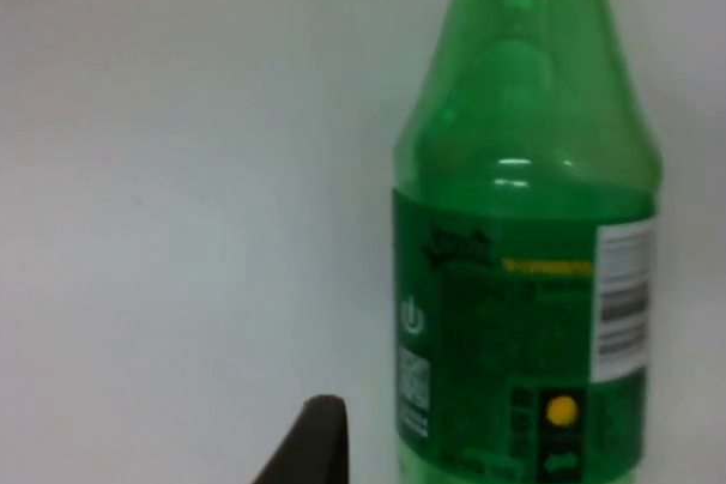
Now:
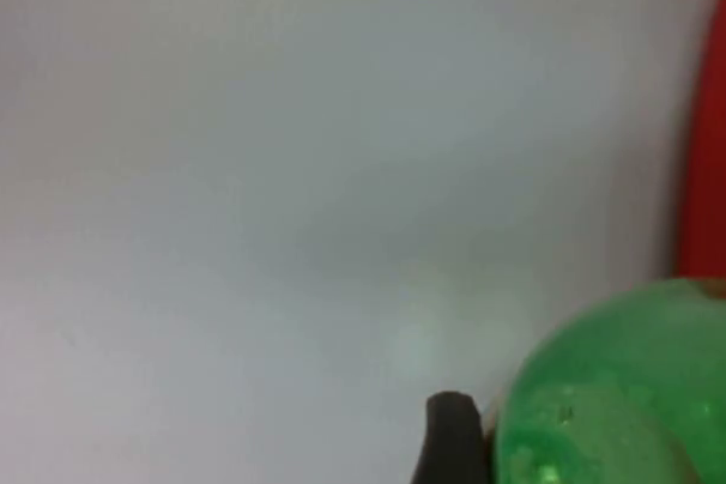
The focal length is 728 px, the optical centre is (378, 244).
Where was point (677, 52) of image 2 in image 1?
out of view
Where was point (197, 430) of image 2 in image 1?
[290, 322]
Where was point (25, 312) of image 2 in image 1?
[87, 176]
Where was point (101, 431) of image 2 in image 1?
[181, 319]
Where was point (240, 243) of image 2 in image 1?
[338, 94]
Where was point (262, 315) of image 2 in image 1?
[367, 187]
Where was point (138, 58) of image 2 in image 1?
out of view
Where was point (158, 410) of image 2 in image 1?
[245, 297]
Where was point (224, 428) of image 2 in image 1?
[322, 321]
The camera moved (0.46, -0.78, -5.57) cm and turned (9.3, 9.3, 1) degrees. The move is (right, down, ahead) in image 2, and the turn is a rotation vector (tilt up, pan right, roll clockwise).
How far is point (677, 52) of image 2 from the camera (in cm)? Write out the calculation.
Same point in image 1: out of view, so can't triangulate
Estimated depth ≈ 27.7 cm
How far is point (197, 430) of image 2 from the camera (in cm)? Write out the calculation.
Same point in image 1: (290, 322)
Lens distortion: small
With the camera's turn undone = (290, 322) rotated by (-9.3, -9.3, -1) degrees = (164, 453)
Parallax in x = 164 − 197 = -33 px
Pixels from centre = 164 − 378 = -214 px
Depth = (focal length × move right − pixels from centre × move ahead) / parallax = (728 × 0.46 − (-214) × (-5.57)) / (-33) = (334.88 − 1191.98) / (-33) = -857.1 / (-33) = 26.0 cm
